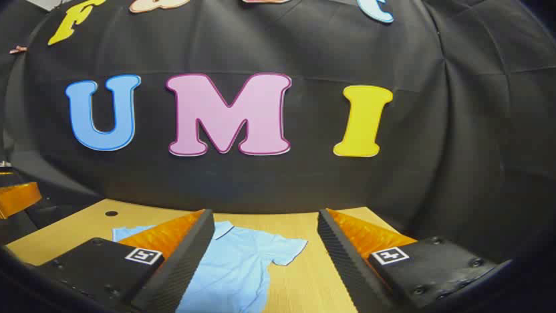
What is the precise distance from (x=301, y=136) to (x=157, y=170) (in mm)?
501

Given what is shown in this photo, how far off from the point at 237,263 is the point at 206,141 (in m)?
0.414

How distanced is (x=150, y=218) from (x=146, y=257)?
28.93 inches

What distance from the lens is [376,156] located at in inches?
26.41

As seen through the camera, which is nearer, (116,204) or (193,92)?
(193,92)

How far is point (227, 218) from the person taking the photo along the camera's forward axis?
70.8 cm

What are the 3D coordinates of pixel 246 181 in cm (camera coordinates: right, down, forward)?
(-10.1, 9.5, 66.0)

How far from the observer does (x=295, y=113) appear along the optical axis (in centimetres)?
56.6

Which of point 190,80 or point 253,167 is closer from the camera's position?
point 190,80

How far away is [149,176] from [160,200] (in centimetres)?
12.4

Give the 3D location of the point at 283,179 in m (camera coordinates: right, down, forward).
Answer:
(0.017, 0.087, 0.672)

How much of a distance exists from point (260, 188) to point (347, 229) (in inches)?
22.78

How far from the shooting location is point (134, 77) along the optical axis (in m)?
0.439

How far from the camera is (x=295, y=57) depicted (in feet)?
1.603

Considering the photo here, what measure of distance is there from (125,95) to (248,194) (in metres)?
0.560

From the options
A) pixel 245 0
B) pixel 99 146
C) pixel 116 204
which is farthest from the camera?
pixel 116 204

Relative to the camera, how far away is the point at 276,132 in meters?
0.587

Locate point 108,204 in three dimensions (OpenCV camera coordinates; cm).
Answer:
(-76.2, 27.8, 63.4)

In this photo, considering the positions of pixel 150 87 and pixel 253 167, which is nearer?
pixel 150 87

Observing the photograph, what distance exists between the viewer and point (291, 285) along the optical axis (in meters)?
0.385

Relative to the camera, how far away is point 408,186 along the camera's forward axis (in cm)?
73.0

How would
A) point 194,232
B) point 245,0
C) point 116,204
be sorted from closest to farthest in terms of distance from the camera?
point 194,232, point 245,0, point 116,204

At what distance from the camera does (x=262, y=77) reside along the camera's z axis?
0.505 m
